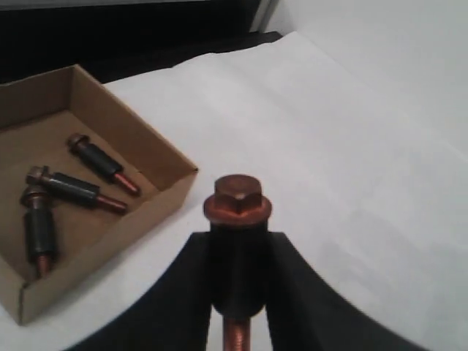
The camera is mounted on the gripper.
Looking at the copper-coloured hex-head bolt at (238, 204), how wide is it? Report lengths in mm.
approx. 19 mm
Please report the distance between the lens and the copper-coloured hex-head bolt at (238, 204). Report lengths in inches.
approx. 3.9 in
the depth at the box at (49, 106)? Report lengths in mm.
approx. 324 mm
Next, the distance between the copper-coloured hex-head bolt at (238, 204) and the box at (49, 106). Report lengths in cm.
approx. 28.5 cm
